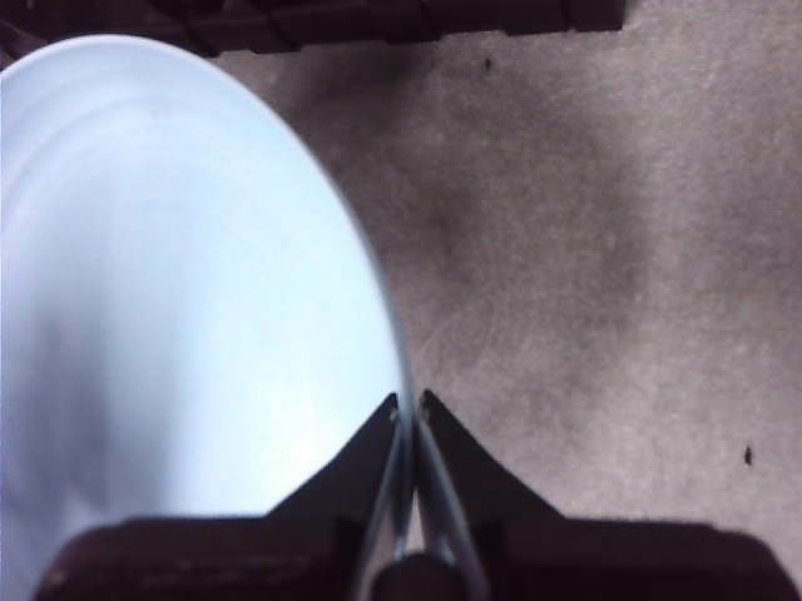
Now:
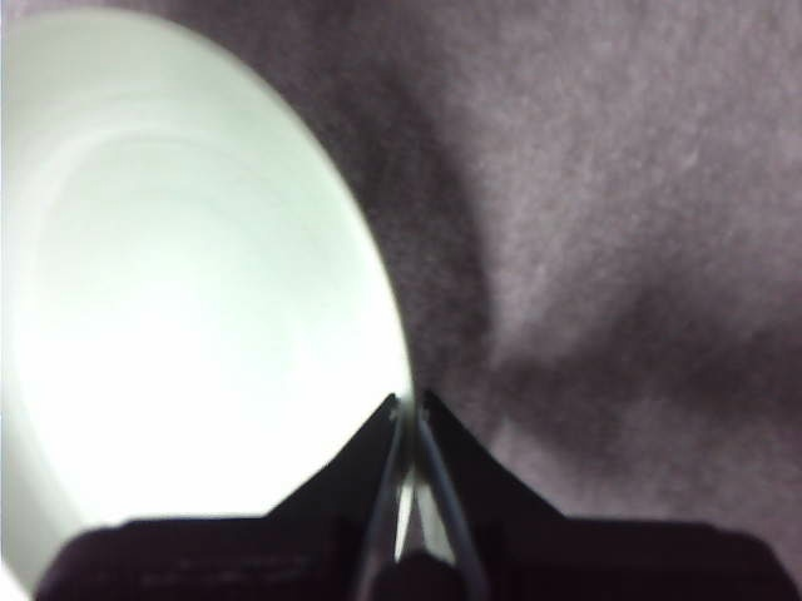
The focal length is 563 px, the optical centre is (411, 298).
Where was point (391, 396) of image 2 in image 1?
on the gripper
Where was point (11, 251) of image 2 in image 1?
out of view
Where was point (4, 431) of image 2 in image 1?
out of view
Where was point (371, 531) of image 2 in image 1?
on the gripper
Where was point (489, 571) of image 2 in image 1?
on the gripper
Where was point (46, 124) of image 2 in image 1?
out of view
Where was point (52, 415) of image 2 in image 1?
out of view
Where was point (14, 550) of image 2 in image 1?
out of view
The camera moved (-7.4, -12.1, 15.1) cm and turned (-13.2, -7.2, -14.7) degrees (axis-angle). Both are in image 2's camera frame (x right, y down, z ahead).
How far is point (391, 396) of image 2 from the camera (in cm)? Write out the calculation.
Match in image 1: it moves with the camera, so can't triangulate
Estimated depth ≈ 12.7 cm
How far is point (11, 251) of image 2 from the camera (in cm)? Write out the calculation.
Match in image 1: out of view, so can't triangulate
Estimated depth ≈ 19.1 cm
